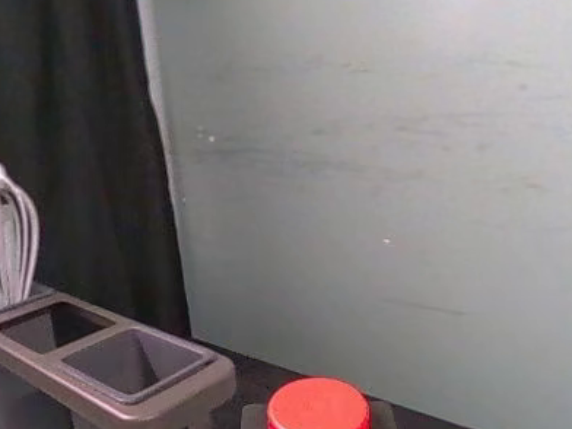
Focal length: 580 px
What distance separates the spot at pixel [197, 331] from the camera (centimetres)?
That's 112.6 centimetres.

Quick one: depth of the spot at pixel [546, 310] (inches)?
Close to 27.8 inches.

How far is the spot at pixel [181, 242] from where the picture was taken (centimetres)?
Depth: 108.2 centimetres.

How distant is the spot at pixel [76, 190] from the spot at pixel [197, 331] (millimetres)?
roughly 360 millimetres

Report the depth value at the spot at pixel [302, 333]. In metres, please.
About 0.962 metres from the camera.

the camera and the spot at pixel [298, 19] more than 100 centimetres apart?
no

